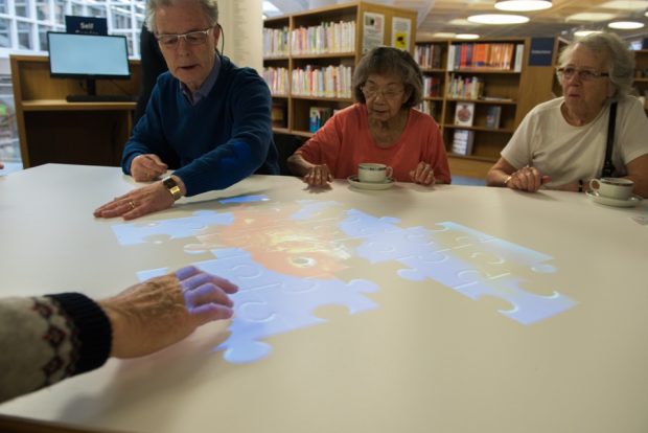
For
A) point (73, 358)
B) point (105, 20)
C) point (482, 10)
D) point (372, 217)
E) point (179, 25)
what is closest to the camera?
point (73, 358)

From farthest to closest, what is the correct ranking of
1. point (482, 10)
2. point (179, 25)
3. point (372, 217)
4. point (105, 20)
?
point (482, 10) > point (105, 20) > point (179, 25) > point (372, 217)

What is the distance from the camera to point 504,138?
6746 mm

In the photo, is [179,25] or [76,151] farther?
[76,151]

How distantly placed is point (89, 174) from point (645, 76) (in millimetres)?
8304

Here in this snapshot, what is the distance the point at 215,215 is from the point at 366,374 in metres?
0.80

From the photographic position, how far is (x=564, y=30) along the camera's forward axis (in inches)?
421

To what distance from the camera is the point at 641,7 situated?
7.81m

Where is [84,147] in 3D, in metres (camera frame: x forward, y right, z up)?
(4.02, -2.08, 0.59)

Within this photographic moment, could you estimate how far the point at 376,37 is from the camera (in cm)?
448

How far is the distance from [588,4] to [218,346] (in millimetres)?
9223

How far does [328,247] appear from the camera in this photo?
1084mm

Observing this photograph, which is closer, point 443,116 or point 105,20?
point 105,20

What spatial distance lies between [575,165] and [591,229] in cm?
82

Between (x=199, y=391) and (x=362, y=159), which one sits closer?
(x=199, y=391)

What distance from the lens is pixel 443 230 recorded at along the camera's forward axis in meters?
1.24

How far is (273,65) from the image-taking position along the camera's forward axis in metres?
5.85

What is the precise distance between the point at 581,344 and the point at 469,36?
42.4 feet

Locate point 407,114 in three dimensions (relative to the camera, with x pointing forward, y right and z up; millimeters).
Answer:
(2283, 408, 501)

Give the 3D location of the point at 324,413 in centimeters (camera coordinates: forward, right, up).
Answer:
(55, 0, -23)

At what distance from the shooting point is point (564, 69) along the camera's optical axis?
1.99 meters

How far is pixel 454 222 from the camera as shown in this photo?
52.1 inches

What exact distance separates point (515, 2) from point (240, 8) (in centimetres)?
442
